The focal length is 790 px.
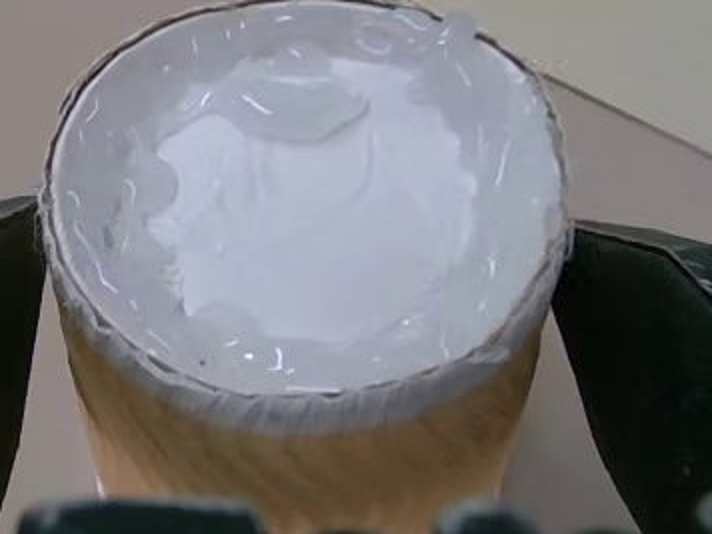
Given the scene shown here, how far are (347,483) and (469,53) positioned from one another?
5.3 centimetres

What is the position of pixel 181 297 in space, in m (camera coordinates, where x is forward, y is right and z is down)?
(0.078, -0.017, 0.003)

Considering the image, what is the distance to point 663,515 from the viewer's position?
0.084 metres

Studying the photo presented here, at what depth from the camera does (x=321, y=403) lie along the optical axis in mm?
73

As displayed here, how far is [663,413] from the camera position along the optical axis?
0.082 m

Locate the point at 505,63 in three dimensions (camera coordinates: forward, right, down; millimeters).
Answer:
(99, 18, -25)

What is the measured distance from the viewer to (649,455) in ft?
0.281

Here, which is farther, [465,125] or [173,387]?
[465,125]

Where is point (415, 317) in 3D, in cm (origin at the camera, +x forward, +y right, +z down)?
(7.8, 0.5, 0.5)

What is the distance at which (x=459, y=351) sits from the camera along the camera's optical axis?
0.248 feet

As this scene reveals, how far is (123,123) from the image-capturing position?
3.52 inches

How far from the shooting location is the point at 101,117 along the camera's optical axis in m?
0.089

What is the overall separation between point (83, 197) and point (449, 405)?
4.3cm

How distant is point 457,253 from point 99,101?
45 mm

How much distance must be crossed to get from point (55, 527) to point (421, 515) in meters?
0.046

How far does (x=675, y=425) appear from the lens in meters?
0.080

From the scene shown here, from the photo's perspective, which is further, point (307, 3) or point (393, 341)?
point (307, 3)

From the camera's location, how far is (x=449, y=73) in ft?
0.321

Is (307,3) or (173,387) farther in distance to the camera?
(307,3)
